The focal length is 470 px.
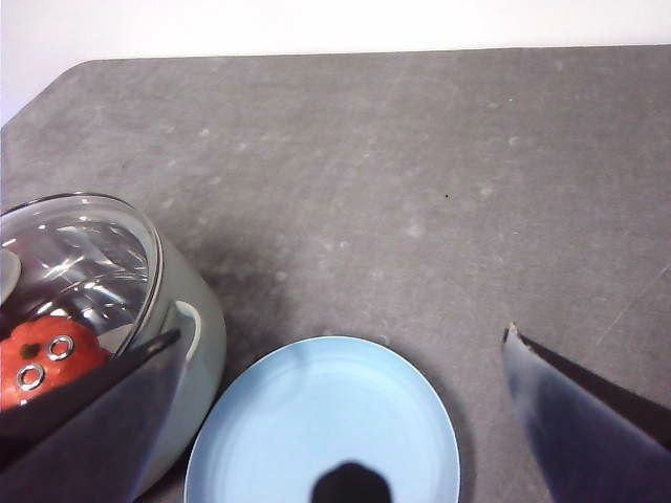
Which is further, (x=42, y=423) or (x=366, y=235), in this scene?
(x=366, y=235)

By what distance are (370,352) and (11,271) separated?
265 millimetres

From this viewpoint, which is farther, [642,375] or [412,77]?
[412,77]

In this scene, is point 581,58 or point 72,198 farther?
point 581,58

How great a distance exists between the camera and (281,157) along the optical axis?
609 mm

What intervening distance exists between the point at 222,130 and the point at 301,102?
0.392 ft

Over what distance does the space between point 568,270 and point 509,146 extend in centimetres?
17.6

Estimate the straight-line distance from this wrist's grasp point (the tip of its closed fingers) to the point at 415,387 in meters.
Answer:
0.255

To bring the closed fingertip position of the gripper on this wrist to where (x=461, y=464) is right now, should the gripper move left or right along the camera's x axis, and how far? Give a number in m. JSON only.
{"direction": "right", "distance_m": 0.085}

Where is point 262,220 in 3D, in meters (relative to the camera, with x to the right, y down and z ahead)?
(-0.094, -0.034, 0.545)

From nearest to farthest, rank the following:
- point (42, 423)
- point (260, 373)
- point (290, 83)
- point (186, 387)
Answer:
point (42, 423)
point (186, 387)
point (260, 373)
point (290, 83)

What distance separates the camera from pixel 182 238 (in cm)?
55.3

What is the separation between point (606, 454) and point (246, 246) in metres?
0.464

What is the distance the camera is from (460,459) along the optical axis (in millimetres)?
345

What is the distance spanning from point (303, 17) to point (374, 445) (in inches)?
24.51

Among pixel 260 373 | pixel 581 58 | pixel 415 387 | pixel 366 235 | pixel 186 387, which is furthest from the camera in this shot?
pixel 581 58

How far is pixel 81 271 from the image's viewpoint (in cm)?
43.8

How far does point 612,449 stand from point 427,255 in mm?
379

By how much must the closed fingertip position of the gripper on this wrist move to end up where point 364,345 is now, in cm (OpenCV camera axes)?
(1.7, 5.3, 25.7)

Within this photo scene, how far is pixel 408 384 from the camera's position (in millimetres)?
374

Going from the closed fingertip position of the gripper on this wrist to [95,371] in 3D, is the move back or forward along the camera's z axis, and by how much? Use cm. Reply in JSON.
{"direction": "back", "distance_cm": 3.4}

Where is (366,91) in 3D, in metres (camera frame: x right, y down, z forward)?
(0.031, -0.221, 0.660)

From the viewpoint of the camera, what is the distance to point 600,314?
0.388m

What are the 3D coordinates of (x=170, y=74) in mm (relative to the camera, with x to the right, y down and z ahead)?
(-299, -303, 819)

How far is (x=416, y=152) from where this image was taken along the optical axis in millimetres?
560

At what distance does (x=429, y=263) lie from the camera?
458 millimetres

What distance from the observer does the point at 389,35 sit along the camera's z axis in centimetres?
69.6
